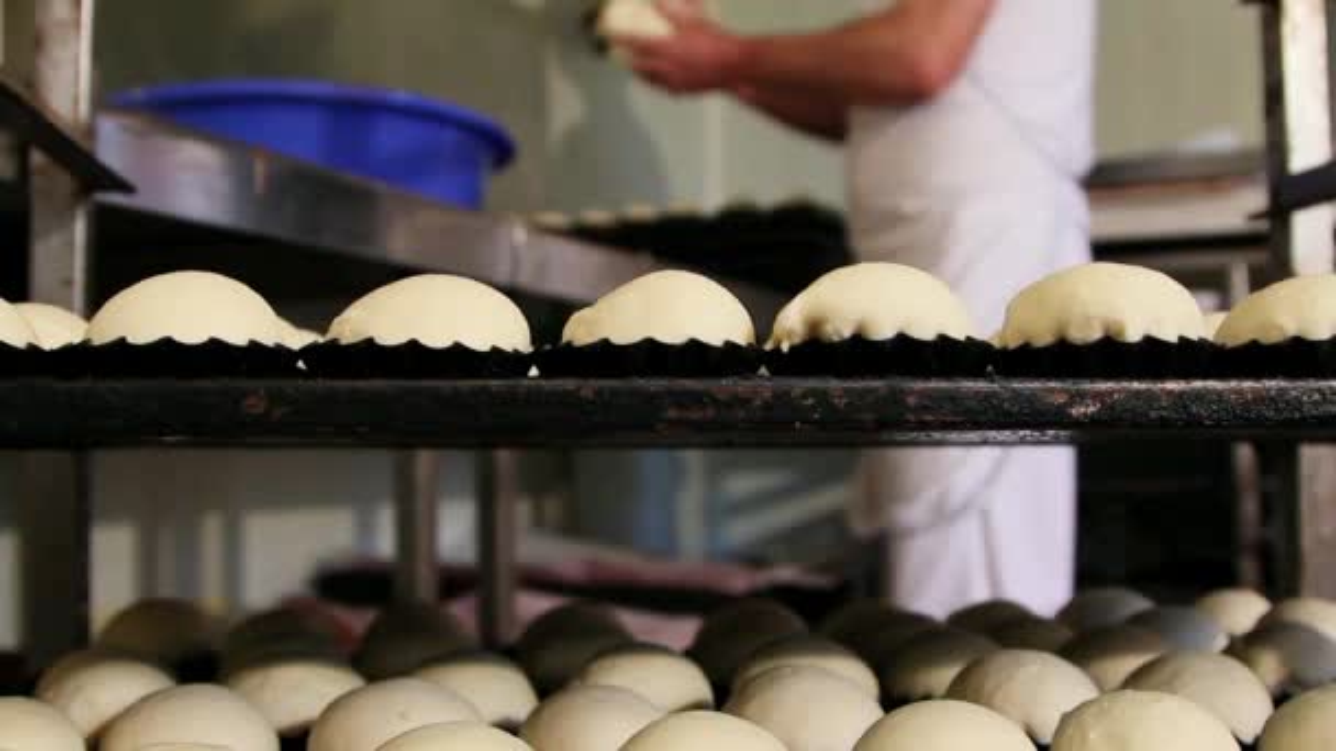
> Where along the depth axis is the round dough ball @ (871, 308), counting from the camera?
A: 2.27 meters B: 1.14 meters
B
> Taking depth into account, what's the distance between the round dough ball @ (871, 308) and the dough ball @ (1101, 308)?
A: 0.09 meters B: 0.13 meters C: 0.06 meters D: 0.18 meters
B
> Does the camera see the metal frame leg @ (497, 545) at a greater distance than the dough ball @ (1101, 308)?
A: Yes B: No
A
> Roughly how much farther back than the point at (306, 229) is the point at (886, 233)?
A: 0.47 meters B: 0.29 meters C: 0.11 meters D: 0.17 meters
B
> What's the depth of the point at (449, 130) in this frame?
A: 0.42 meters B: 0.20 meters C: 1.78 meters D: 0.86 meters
C
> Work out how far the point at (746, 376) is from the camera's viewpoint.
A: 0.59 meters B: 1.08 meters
B
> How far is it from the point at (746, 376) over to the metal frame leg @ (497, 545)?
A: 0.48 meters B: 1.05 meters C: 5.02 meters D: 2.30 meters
B
